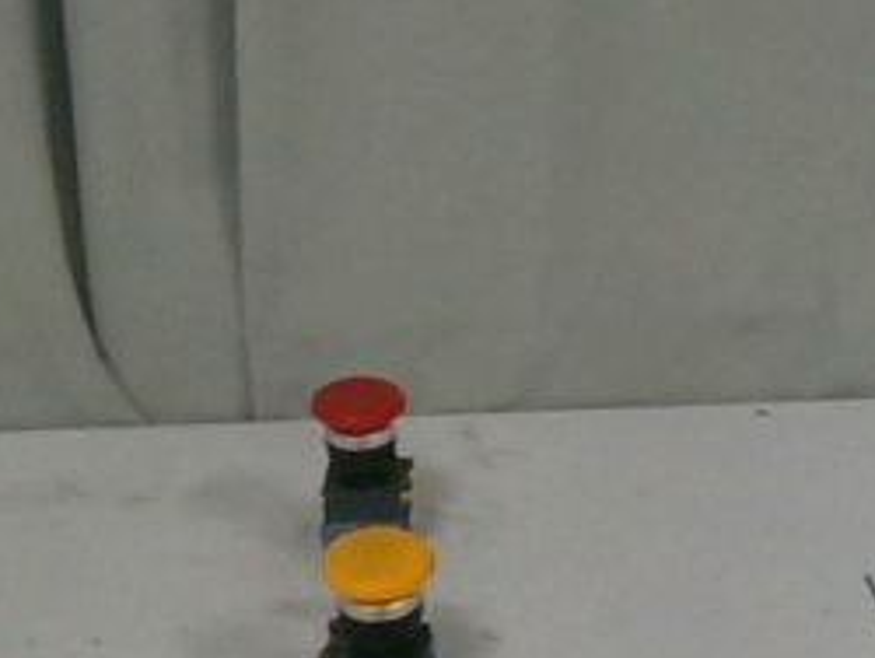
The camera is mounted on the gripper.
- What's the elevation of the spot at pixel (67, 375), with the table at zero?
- about 36 millimeters
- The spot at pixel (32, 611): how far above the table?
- about 0 millimeters
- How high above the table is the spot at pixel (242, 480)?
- about 0 millimeters
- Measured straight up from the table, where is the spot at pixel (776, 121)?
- about 152 millimeters
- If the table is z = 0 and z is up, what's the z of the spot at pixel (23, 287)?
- about 87 millimeters
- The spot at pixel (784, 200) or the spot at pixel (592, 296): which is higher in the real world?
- the spot at pixel (784, 200)
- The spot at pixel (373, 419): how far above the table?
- about 73 millimeters
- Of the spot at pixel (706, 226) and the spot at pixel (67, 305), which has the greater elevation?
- the spot at pixel (706, 226)
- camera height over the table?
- about 347 millimeters
